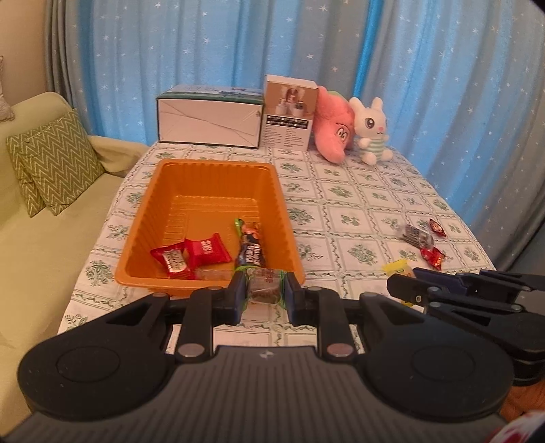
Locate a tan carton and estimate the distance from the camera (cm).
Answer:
(290, 116), 62.2 cm

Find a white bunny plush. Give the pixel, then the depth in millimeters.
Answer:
(371, 131), 621 millimeters

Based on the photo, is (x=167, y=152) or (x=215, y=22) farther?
(x=215, y=22)

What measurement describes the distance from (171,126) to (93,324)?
2.065 feet

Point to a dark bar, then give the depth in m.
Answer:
(250, 252), 0.356 m

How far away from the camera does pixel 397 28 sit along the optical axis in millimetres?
577

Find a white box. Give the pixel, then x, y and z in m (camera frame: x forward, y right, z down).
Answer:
(208, 119), at (0.598, -0.145, -0.241)

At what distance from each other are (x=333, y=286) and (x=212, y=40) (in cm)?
90.6

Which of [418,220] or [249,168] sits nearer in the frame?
[249,168]

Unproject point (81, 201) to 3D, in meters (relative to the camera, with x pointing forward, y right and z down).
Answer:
(0.893, -0.802, -0.061)

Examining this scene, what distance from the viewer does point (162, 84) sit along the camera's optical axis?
3.016ft

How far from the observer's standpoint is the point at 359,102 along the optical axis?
0.614 metres

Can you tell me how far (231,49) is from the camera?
80.3 cm

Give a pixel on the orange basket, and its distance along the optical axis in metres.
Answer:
(204,170), 0.449 metres

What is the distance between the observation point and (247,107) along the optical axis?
58.5cm

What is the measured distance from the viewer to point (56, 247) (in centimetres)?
69.0

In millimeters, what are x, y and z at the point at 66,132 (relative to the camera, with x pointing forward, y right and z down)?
(836, -898, -373)

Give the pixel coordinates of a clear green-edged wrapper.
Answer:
[263,290]

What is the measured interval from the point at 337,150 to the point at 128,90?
0.999 m

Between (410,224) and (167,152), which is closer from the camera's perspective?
(410,224)

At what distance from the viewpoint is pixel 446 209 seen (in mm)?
558

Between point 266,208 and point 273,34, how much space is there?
691 mm

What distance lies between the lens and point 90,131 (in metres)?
1.103
